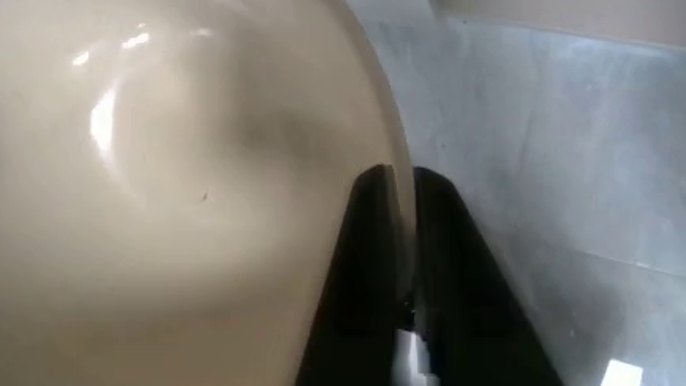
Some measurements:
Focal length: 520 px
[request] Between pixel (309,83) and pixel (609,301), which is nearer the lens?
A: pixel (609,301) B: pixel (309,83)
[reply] B
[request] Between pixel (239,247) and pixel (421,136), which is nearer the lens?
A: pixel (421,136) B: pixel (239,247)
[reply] B
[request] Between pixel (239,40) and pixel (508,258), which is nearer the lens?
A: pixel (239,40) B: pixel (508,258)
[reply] A
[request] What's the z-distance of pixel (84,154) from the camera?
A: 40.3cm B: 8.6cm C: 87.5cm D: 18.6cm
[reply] D
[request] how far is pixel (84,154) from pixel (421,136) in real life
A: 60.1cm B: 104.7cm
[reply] A
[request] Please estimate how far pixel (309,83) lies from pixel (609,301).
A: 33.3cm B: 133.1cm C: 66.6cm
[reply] C
